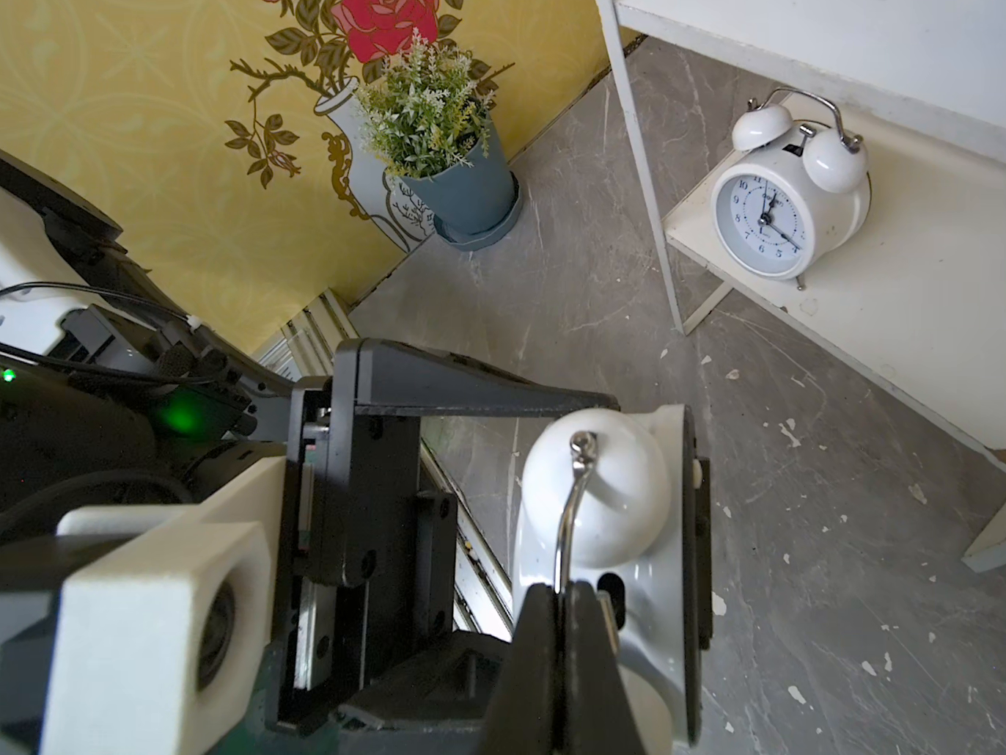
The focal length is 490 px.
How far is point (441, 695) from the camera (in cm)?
14.0
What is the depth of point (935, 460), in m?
0.402
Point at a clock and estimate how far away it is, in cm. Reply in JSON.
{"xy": [791, 199], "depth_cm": 29.2}
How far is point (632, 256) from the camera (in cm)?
59.1
